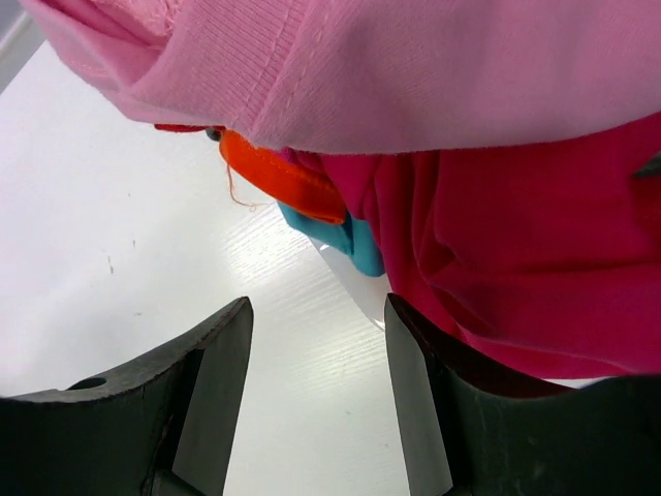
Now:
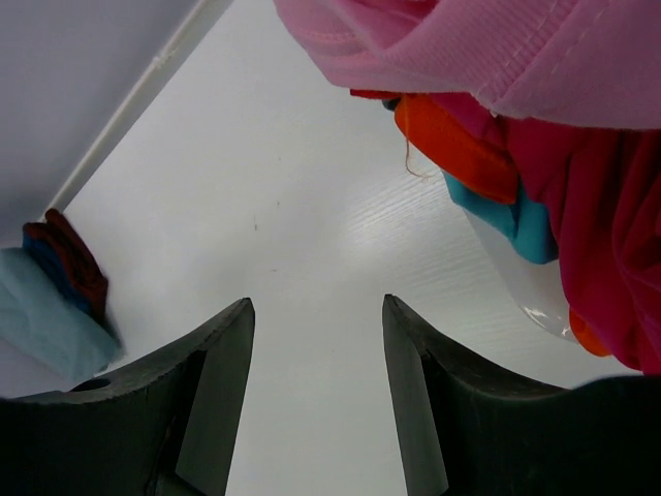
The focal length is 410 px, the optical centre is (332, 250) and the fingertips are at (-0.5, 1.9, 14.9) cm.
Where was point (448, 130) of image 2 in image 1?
[270, 158]
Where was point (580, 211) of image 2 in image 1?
[391, 225]
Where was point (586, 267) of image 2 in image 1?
[409, 275]
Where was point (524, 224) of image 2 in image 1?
[357, 241]
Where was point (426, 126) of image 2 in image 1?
[247, 155]
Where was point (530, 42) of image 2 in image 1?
[262, 79]
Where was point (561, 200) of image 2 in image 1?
[376, 216]
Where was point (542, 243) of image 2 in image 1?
[375, 257]
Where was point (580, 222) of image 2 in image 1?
[393, 235]
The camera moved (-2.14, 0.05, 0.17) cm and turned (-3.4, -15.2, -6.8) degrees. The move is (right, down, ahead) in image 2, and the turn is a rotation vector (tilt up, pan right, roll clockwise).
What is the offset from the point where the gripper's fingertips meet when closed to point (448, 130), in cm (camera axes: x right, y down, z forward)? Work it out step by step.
Match in image 1: (270, 158)
Lens distortion: small
With the camera's turn undone = (270, 158) rotated by (3.4, 15.2, 6.8) degrees = (392, 132)
Shift in x = 392 - 448 = -56 px
Pixels from centre = 392 - 332 = 60 px
Depth = (focal length * move right - pixels from centre * move ahead) / shift = (410 * (-2.14) - 60 * 0.17) / (-56) = (-877.4 - 10.2) / (-56) = -887.6 / (-56) = 15.8 cm
Right of the camera = (x - centre x) * depth / focal length = (448 - 332) * 15.8 / 410 = 4.5 cm
Down from the camera = (y - centre y) * depth / focal length = (130 - 250) * 15.8 / 410 = -4.6 cm
Offset = (right, down, depth) - fingertips = (4.5, -4.6, 15.8) - (-0.5, 1.9, 14.9) = (5.0, -6.5, 0.9) cm
Would closing now pinch that exact spot? no
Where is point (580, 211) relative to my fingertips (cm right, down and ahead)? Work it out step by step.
Match in image 1: (391, 225)
Lens distortion: small
With the camera's turn undone = (391, 225) rotated by (3.4, 15.2, 6.8) degrees = (514, 212)
Shift in x = 514 - 580 = -66 px
Pixels from centre = 514 - 332 = 182 px
Depth = (focal length * move right - pixels from centre * move ahead) / shift = (410 * (-2.14) - 182 * 0.17) / (-66) = (-877.4 - 30.94) / (-66) = -908.34 / (-66) = 13.8 cm
Right of the camera: about 8.5 cm
Down from the camera: about -1.3 cm
Offset = (right, down, depth) - fingertips = (8.5, -1.3, 13.8) - (-0.5, 1.9, 14.9) = (9.0, -3.2, -1.1) cm
Would closing now pinch that exact spot? no
